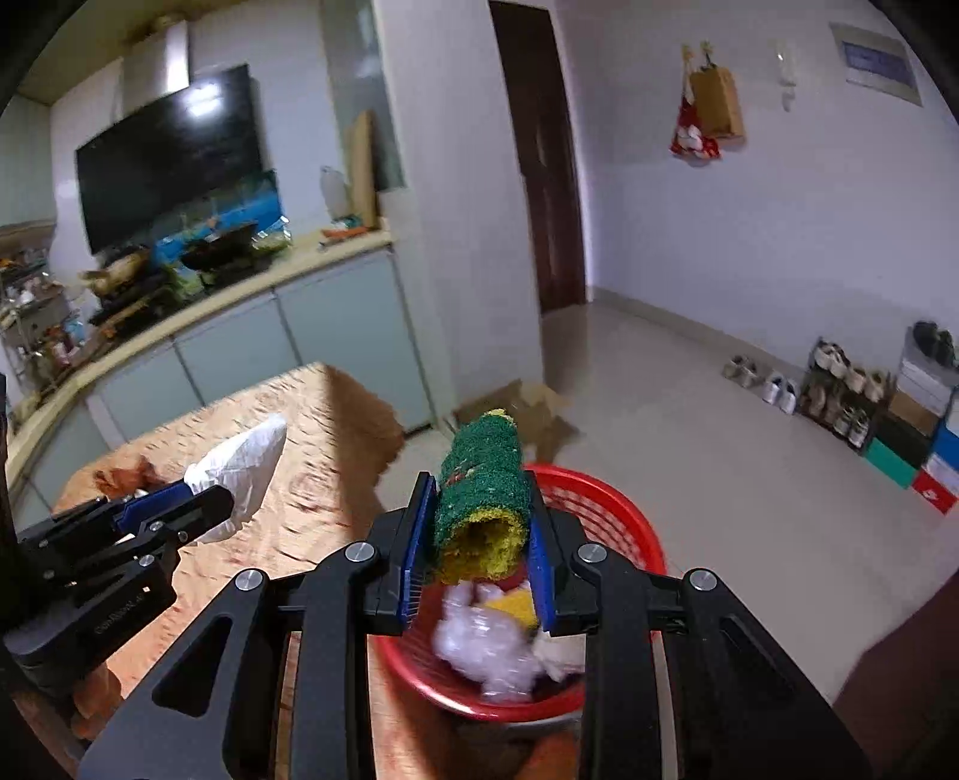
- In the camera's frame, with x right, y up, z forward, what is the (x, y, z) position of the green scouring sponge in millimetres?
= (-3, -46, 104)
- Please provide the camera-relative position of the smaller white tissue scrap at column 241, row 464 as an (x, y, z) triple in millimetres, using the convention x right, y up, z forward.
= (-118, -35, 156)
